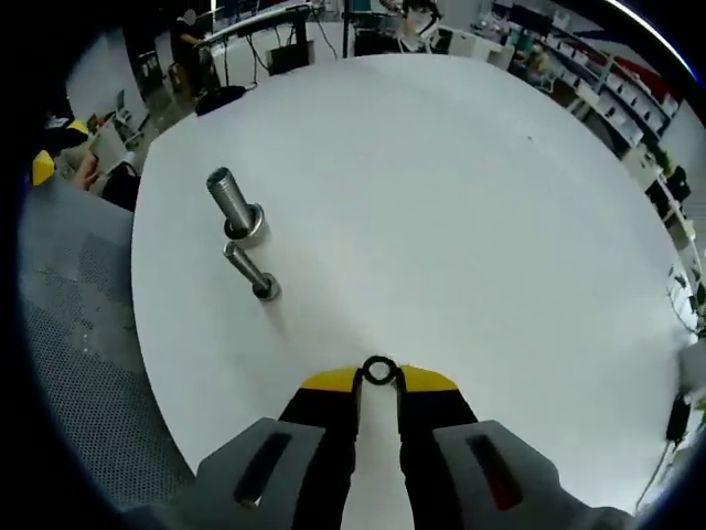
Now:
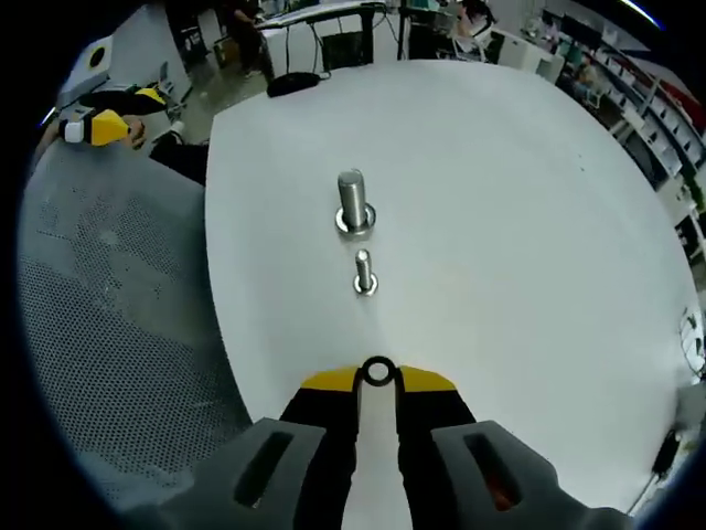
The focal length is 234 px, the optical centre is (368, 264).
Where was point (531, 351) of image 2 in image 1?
[481, 351]
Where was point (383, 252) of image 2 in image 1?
[278, 253]
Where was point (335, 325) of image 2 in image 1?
[232, 339]
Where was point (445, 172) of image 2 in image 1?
[356, 157]
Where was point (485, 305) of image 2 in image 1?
[407, 300]
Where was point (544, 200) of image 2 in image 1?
[483, 170]
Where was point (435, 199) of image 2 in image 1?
[341, 186]
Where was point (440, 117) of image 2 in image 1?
[360, 105]
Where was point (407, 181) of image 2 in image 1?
[311, 173]
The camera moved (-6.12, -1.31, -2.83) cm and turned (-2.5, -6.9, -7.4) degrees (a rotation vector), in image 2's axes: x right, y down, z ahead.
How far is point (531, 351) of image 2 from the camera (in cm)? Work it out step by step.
In image 1: (481, 351)
Lens distortion: too large to triangulate
Estimated depth ≈ 16.8 cm
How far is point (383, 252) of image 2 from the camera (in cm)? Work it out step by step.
In image 1: (278, 253)
Lens distortion: small
Without the rotation = (278, 253) rotated by (2.5, 6.9, 7.4) degrees = (311, 234)
Shift in x = 311 - 383 = -72 px
Pixels from centre = 311 - 368 = -57 px
Depth = (focal length · move right - pixels from centre · move ahead) / shift = (234 · (-6.12) - (-57) · (-2.83)) / (-72) = (-1432.08 - 161.31) / (-72) = -1593.39 / (-72) = 22.1 cm
